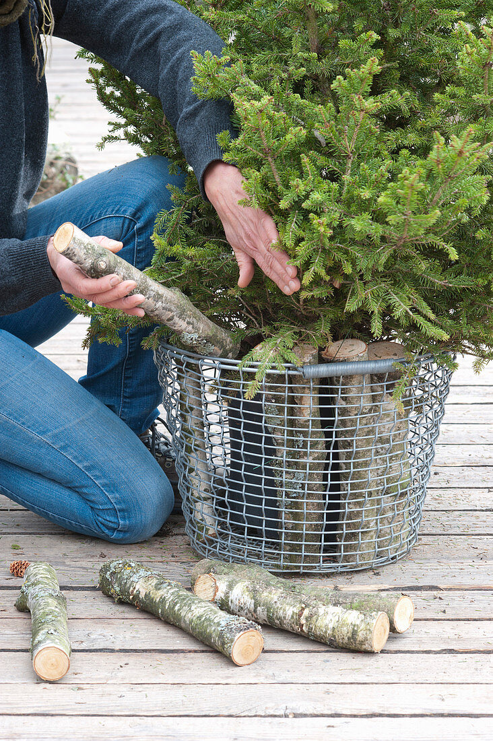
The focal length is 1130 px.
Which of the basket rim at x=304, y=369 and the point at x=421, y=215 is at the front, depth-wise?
The nearer one is the point at x=421, y=215.
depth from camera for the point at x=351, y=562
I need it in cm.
I'd estimate 162.6 cm.
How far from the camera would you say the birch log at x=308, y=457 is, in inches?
About 61.0 in from the camera.
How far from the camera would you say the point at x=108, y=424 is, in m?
Its depth is about 1.747 m.
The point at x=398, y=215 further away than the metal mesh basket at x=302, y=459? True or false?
false
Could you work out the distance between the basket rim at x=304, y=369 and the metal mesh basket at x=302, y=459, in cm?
Around 14.3 cm.
